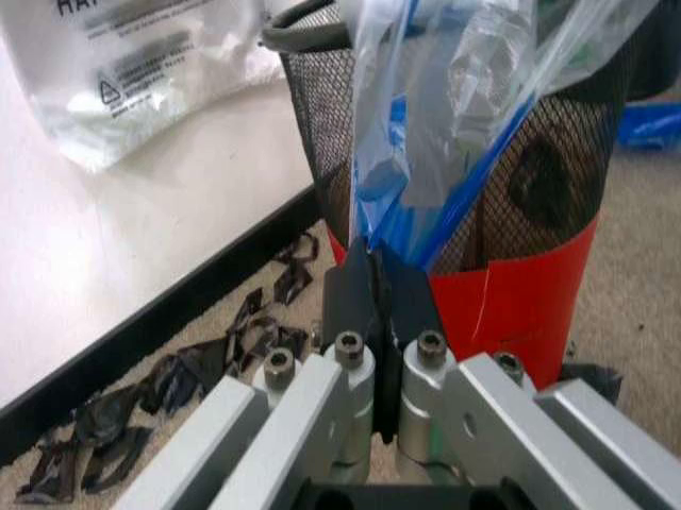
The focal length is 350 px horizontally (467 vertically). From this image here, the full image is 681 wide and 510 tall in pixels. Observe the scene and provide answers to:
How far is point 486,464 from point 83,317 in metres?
0.44

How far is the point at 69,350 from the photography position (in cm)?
38.0

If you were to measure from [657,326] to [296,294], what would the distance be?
0.39 m

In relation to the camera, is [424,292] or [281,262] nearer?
[424,292]

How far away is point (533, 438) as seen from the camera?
0.06 meters

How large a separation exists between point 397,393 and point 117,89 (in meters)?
0.36

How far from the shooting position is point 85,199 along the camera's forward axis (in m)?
0.35

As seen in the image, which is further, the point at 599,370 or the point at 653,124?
the point at 653,124

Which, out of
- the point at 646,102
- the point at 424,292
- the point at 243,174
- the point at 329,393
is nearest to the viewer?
the point at 329,393

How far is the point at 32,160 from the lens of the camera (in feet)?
1.04

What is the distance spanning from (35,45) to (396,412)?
1.200 feet

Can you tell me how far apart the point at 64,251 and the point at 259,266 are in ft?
0.77

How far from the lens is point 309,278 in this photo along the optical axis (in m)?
0.49

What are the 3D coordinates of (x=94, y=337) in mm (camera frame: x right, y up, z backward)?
(-274, -67, -384)

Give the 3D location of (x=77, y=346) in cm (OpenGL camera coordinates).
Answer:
(-29.4, -7.5, -38.4)

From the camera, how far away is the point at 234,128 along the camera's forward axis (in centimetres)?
43.1

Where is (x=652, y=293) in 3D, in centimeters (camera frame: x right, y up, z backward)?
(32.2, -2.8, -35.6)

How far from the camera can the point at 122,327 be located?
1.391 feet

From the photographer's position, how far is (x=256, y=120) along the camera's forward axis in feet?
1.47

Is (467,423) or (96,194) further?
(96,194)

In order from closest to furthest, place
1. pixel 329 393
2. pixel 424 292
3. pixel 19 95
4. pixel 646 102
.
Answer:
pixel 329 393, pixel 424 292, pixel 19 95, pixel 646 102

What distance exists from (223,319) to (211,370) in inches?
2.65

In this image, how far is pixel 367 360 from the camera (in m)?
0.09
